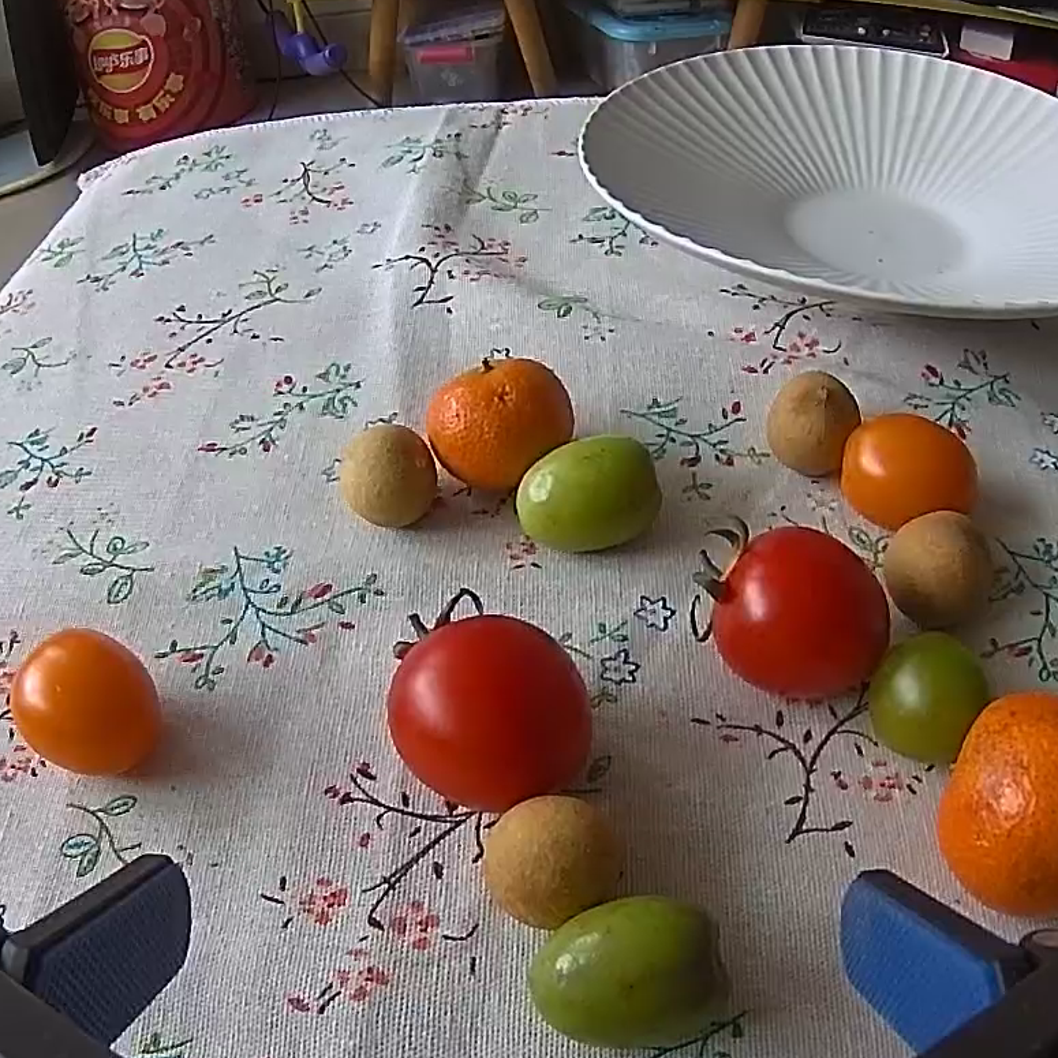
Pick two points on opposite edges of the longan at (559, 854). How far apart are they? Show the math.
Real span ≈ 2.5 cm
Opposite edges: (489, 892), (610, 827)
Span in the image = √((610 - 489)² + (892 - 827)²) = 137 px
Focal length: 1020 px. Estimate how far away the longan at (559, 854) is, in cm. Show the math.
Distance = focal length · real span / span in the image = 1020 · 2.5 / 137 = 18.6 cm
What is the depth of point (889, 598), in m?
0.23
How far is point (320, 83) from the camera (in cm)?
126.1
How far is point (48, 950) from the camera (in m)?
0.10
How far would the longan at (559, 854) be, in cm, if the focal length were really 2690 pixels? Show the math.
Distance = focal length · real span / span in the image = 2690 · 2.5 / 137 = 49.1 cm
